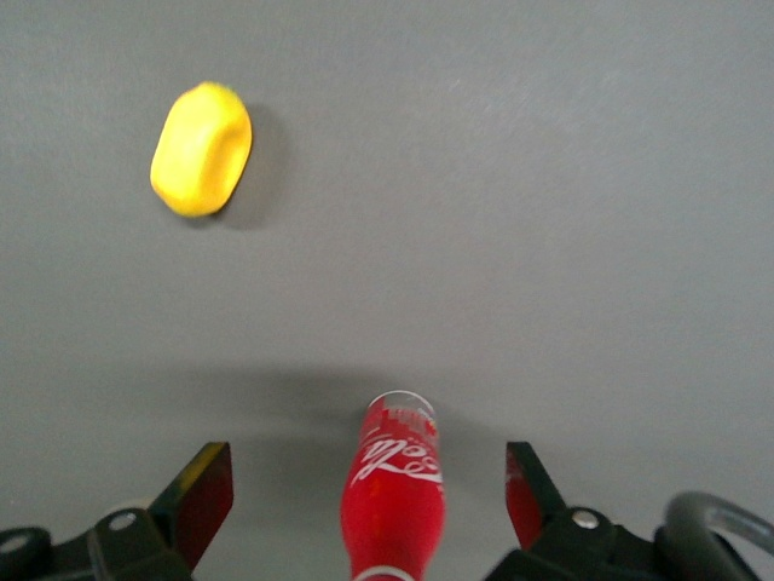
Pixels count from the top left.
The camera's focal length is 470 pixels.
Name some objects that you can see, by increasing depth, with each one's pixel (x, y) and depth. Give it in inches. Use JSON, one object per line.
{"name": "red Coca-Cola bottle", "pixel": [393, 501], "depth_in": 7.8}
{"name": "yellow foam object", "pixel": [204, 142], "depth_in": 10.5}

